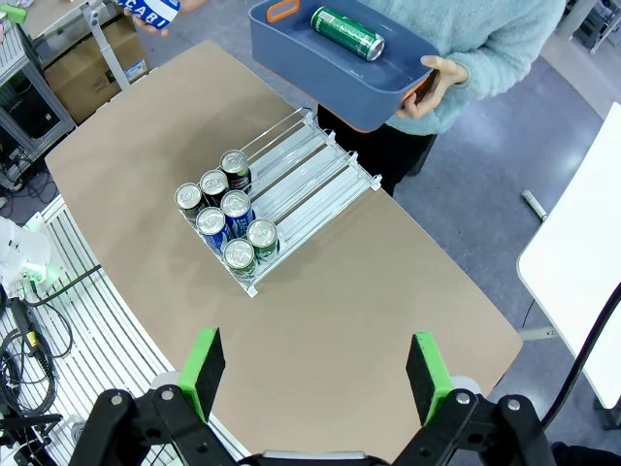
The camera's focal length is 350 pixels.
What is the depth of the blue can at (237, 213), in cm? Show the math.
Physical size ≈ 4.5 cm
Edges: (226, 218), (250, 208)
Size in the image = √((250 - 226)² + (218 - 208)²) = 26 px
Depth = focal length · physical size / size in the image = 350 · 4.5 / 26 = 60.6 cm
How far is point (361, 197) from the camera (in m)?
0.768
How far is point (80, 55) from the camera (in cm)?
147.8
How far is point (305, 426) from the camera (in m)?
0.626
